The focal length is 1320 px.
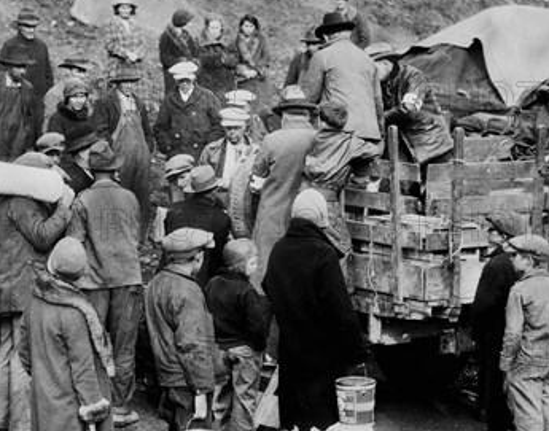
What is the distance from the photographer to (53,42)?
16.5 m

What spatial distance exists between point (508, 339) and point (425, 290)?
656 mm

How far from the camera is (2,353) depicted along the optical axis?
30.6 feet

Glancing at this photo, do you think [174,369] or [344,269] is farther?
[344,269]

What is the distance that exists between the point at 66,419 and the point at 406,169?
321 cm

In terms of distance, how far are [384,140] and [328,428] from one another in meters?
2.51

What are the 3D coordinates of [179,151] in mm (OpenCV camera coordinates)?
(-859, -572, 11889)

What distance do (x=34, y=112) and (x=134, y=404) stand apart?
2.88 metres

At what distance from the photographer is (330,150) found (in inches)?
370

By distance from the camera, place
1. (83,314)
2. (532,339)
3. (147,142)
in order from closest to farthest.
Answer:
1. (83,314)
2. (532,339)
3. (147,142)

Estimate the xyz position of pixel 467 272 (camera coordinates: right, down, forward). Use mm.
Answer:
(1370, 407, 9448)

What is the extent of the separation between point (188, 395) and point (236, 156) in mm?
3247

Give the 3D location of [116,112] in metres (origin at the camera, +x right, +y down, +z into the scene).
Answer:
(-1.33, -0.87, 11.13)

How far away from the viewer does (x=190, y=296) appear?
801 centimetres

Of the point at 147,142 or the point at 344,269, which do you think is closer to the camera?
the point at 344,269

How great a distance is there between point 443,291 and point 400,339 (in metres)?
0.62

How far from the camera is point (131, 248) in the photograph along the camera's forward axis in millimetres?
9319

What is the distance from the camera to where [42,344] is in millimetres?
7606

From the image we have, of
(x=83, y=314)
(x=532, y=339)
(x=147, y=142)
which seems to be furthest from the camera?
(x=147, y=142)

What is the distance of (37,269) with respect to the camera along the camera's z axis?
8.20 metres

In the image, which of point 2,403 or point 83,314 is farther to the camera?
point 2,403

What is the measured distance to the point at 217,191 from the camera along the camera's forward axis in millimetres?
10454

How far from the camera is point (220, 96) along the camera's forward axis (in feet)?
44.7
